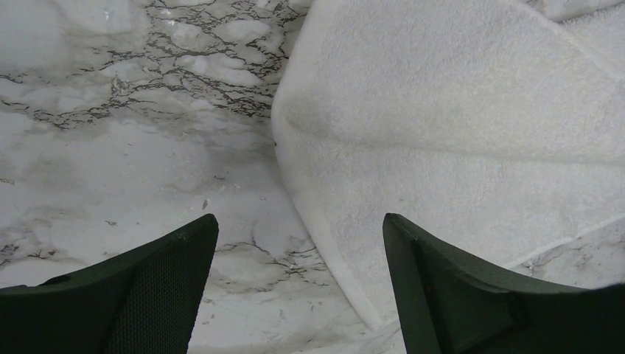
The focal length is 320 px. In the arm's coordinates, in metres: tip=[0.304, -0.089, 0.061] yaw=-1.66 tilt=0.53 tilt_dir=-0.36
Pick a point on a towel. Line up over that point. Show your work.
Towel: at (448, 113)
Spot straight below the gripper: (289, 181)
Gap right in the picture ≈ 0.098 m
Gap up in the picture ≈ 0.040 m
Picture right, in the arm's axes = (cos(yaw), sin(yaw)) = (cos(-1.66), sin(-1.66)) = (-0.089, -0.996)
Picture up, in the arm's axes = (-sin(yaw), cos(yaw)) = (0.996, -0.089)
Move = gap right × picture right + gap up × picture up = 0.098 × (-0.089, -0.996) + 0.040 × (0.996, -0.089) = (0.031, -0.101) m
Goal = tip + move = (0.304, -0.089) + (0.031, -0.101) = (0.335, -0.190) m
Length of the move = √(0.031² + (-0.101)²) = 0.106 m
Already lined up (within 0.02 m)? 0.106 ≥ 0.02, so no
